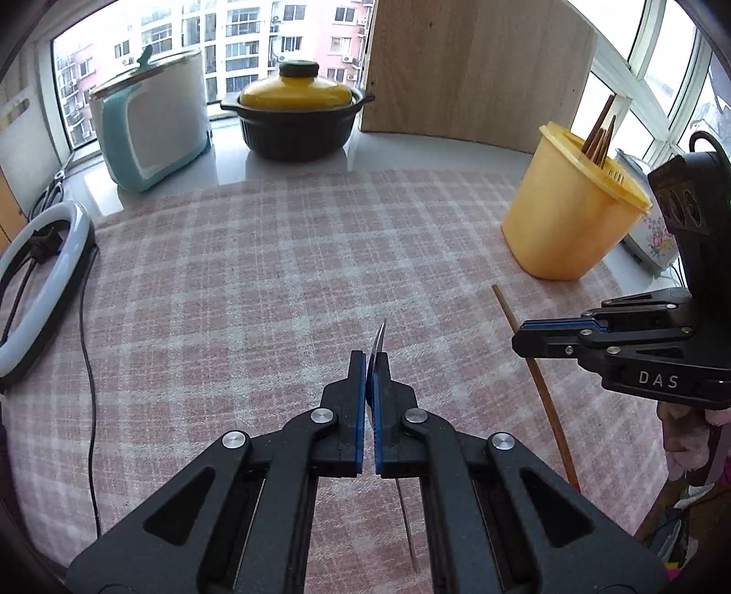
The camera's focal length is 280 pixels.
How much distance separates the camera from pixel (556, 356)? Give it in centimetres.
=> 12.9 centimetres
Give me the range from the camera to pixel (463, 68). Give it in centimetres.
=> 35.1 centimetres
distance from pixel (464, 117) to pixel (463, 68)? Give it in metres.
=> 0.101 metres
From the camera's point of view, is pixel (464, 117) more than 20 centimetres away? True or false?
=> true
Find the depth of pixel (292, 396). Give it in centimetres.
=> 16.8 centimetres
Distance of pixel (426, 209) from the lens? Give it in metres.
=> 0.300 metres
